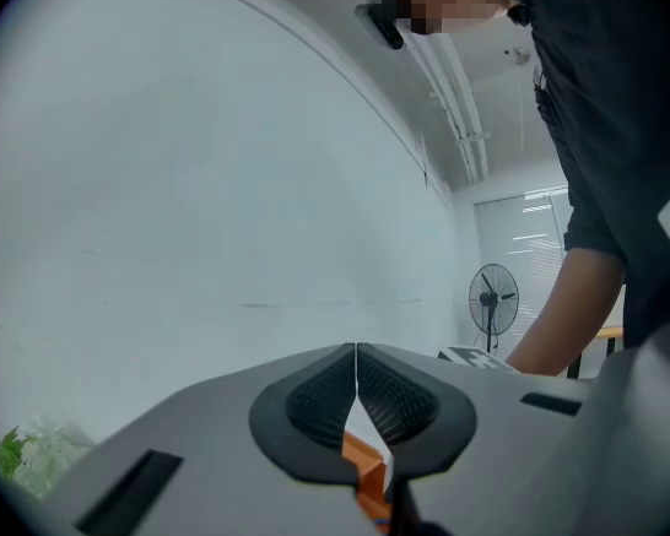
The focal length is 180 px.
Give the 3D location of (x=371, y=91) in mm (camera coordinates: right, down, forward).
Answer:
(211, -1185, 921)

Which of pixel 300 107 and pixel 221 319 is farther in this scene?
pixel 300 107

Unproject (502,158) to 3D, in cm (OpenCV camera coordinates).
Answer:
(240.2, -158.6, 179.0)

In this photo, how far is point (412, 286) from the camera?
999 millimetres

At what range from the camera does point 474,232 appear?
81.38 inches

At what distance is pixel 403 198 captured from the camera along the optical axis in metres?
0.997

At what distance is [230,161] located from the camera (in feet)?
1.218

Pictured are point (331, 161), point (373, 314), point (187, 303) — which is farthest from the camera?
point (373, 314)

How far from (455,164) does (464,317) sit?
90.81 inches

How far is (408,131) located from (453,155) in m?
1.718

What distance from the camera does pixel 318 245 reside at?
1.793 feet

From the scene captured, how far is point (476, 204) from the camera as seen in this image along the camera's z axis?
6.847 feet

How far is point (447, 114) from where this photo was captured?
3.854 ft

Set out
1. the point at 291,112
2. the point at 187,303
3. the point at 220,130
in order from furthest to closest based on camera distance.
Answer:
the point at 291,112 → the point at 220,130 → the point at 187,303

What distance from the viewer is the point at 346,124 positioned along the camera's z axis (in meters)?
0.670

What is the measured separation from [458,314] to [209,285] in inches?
98.20

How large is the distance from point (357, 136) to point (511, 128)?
309.8 cm

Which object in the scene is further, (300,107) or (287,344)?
(300,107)

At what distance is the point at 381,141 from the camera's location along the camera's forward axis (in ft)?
2.846

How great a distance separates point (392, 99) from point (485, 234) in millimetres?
2036

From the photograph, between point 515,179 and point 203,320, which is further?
point 515,179

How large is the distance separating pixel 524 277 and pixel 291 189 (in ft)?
9.129

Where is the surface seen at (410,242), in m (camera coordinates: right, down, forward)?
(0.442, -0.151, 1.022)
